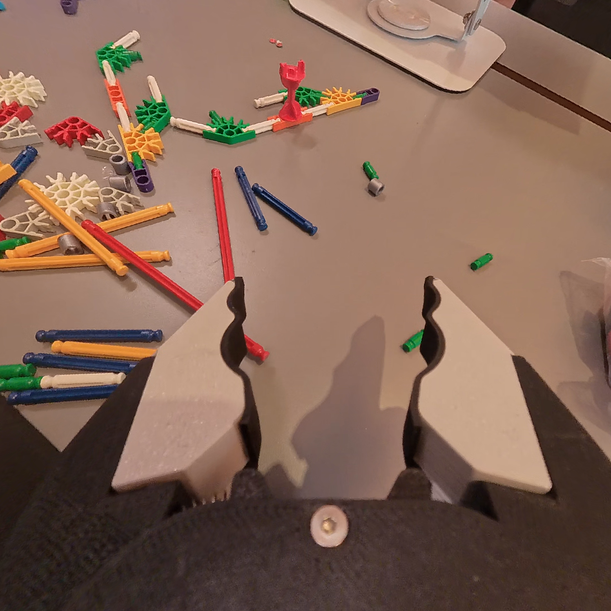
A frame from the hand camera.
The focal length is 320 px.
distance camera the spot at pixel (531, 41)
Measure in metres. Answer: 0.382 m
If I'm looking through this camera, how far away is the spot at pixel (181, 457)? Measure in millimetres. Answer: 65 mm
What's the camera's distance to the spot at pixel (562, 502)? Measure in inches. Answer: 2.0 in
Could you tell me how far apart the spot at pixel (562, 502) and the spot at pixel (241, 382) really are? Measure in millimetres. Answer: 70 mm
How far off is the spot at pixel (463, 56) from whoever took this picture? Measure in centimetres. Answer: 33.7 cm
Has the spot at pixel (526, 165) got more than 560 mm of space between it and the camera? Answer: no
